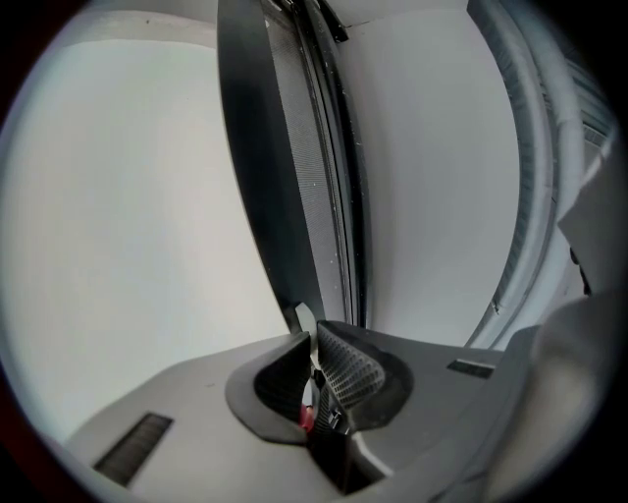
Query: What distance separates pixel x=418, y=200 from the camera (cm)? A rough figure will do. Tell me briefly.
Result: From the viewpoint of this photo, pixel x=418, y=200 is 21 centimeters away.
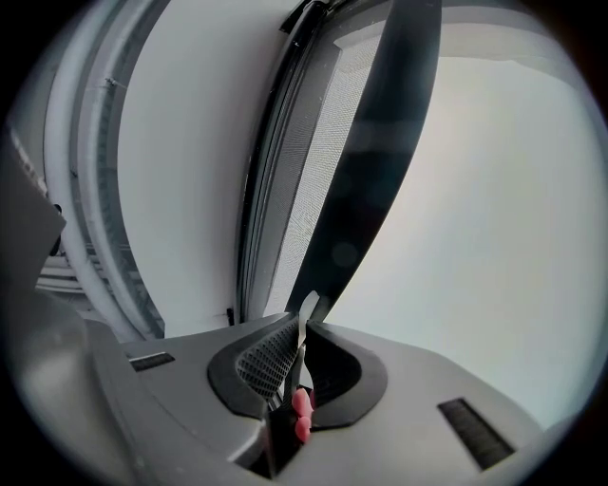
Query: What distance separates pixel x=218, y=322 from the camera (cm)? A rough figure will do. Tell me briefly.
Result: From the viewpoint of this photo, pixel x=218, y=322 is 50 centimeters away.
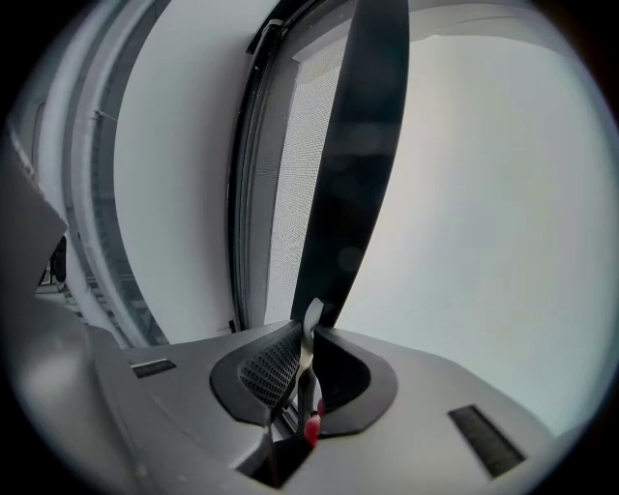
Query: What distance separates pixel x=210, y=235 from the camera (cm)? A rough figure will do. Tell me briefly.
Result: From the viewpoint of this photo, pixel x=210, y=235 is 34 centimeters away.
